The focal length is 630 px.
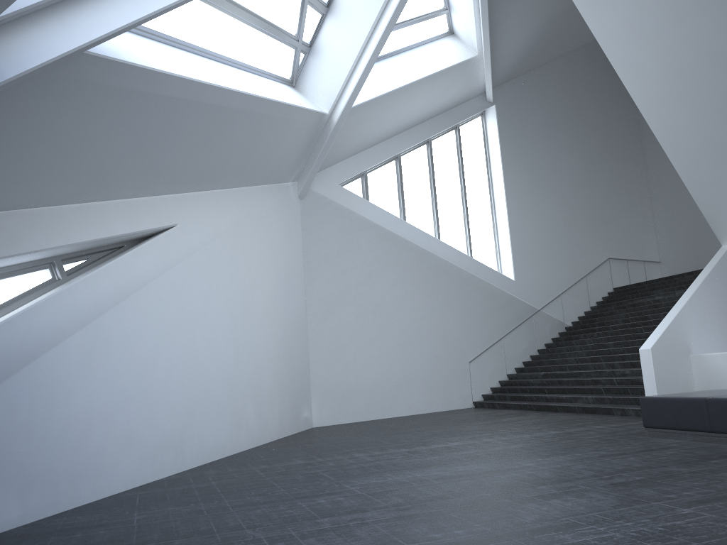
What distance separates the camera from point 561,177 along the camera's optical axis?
2209 cm

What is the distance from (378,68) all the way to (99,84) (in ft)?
34.4

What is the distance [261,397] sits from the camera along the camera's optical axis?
39.3ft

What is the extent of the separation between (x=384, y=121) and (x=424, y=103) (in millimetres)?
1697

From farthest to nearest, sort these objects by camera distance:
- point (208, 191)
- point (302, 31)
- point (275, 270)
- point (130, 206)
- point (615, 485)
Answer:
1. point (275, 270)
2. point (302, 31)
3. point (208, 191)
4. point (130, 206)
5. point (615, 485)

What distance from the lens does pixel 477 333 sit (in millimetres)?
18442

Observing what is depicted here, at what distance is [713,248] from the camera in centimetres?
2247

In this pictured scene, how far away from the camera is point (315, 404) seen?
590 inches

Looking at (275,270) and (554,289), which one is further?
(554,289)

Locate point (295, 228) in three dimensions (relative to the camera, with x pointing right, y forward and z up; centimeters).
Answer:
(-163, 1514, 107)

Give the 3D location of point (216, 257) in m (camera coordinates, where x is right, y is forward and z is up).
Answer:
(-2.50, 10.67, 0.25)

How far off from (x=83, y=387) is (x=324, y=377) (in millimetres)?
8626

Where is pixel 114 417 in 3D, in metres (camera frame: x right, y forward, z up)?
(-2.96, 7.49, -1.73)

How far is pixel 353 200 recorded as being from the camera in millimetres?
16670

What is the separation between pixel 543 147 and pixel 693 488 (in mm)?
17793

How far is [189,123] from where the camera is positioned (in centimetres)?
879

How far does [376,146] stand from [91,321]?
11516 millimetres

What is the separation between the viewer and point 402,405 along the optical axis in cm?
1645

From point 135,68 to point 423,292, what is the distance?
38.5ft

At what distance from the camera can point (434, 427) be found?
1270cm

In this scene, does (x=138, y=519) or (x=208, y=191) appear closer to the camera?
(x=138, y=519)

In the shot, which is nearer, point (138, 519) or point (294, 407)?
point (138, 519)

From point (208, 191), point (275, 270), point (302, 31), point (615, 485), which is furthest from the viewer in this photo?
point (275, 270)
